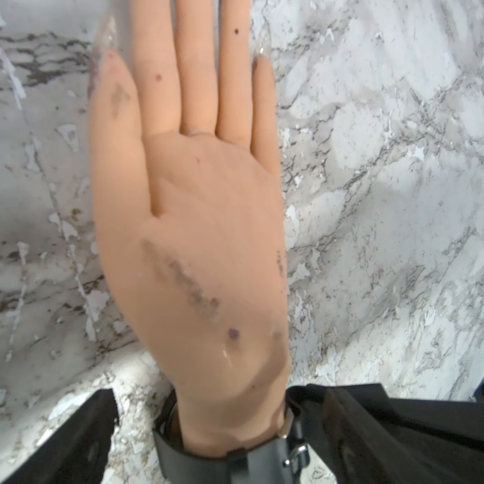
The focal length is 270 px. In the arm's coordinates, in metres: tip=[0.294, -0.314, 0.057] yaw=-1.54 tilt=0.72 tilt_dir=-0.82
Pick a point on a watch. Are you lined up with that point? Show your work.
Watch: at (203, 463)
Where the gripper would land if lowered vertically: (217, 400)
Gap right in the image ≈ -0.002 m
Gap up in the image ≈ -0.024 m
Image right, in the arm's axes = (cos(yaw), sin(yaw)) = (cos(-1.54), sin(-1.54)) = (0.031, -1.000)
Image up, in the arm's axes = (-sin(yaw), cos(yaw)) = (1.000, 0.031)
Move = gap right × image right + gap up × image up = -0.002 × (0.031, -1.000) + (-0.024) × (1.000, 0.031) = (-0.024, 0.001) m
Target = tip + move = (0.294, -0.314) + (-0.024, 0.001) = (0.270, -0.313) m
Distance to move = √((-0.024)² + 0.001²) = 0.024 m
Lined up (within 0.02 m)? 0.024 ≥ 0.02, so no
